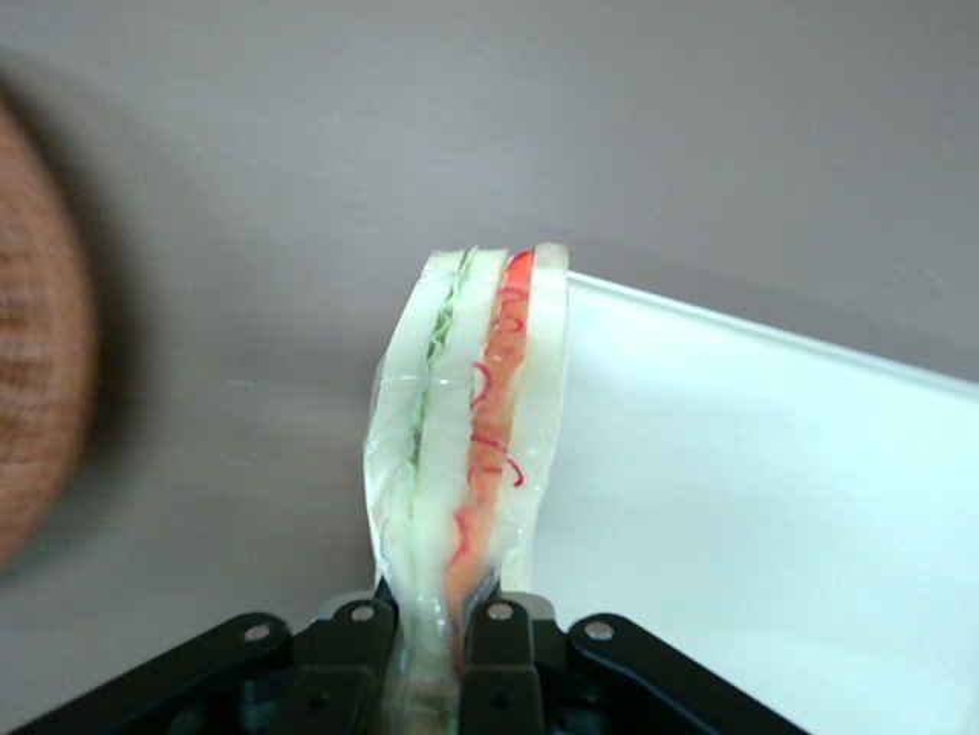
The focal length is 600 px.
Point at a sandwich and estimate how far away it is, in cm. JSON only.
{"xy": [467, 429], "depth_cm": 15.0}
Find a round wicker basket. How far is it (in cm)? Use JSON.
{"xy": [39, 383], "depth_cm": 24.4}
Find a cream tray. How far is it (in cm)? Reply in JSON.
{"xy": [765, 506], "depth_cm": 32.5}
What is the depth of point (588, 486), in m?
0.319
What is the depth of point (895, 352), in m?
0.315
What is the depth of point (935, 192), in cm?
30.1
